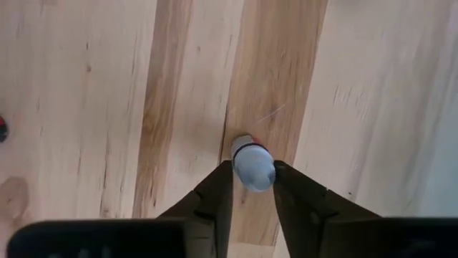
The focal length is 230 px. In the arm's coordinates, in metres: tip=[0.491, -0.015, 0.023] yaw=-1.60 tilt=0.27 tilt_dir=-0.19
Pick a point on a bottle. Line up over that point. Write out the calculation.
Bottle: at (253, 167)
Where the gripper would land: (254, 169)
Error right in the picture ≈ -0.003 m
Error up in the picture ≈ 0.005 m
Picture right, in the arm's axes = (cos(yaw), sin(yaw)) = (cos(-1.60), sin(-1.60)) = (-0.029, -1.000)
Picture up, in the arm's axes = (-sin(yaw), cos(yaw)) = (1.000, -0.029)
Move = error right * picture right + error up * picture up = -0.003 * (-0.029, -1.000) + 0.005 * (1.000, -0.029) = (0.005, 0.003) m
New position = tip + move = (0.491, -0.015) + (0.005, 0.003) = (0.496, -0.012) m
Length of the move = sqrt(0.005^2 + 0.003^2) = 0.006 m
Lined up already (within 0.02 m)? 0.006 < 0.02, so yes
